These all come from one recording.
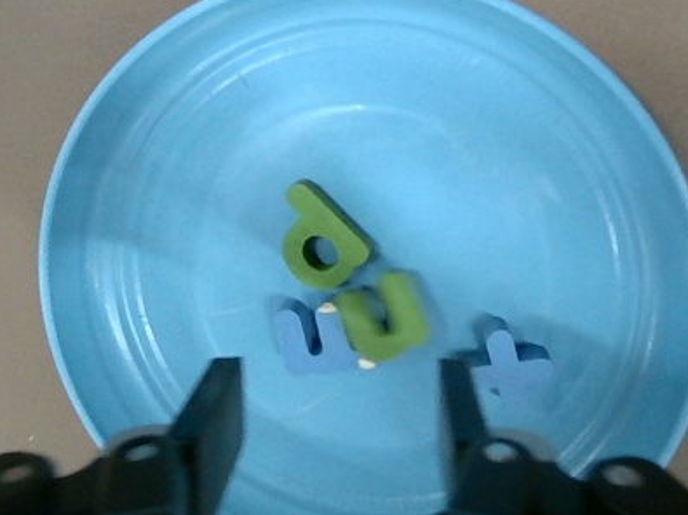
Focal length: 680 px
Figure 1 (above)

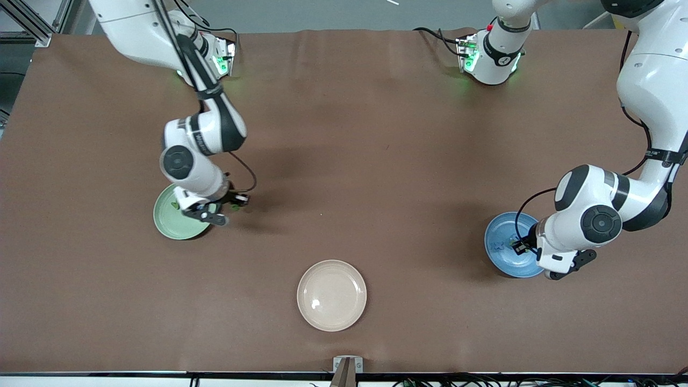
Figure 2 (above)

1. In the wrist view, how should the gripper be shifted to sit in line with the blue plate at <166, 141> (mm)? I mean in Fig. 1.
56 millimetres left, 65 millimetres up.
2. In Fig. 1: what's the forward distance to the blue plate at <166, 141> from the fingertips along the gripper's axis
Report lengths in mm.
52 millimetres.
